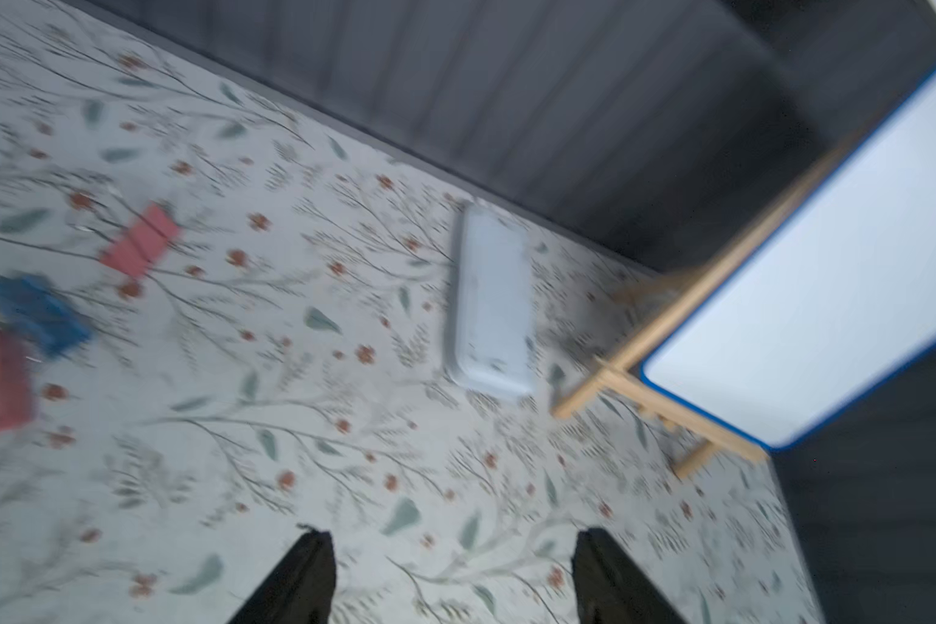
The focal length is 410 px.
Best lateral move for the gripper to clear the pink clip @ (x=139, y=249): right.
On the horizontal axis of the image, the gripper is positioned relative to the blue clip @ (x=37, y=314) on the right.
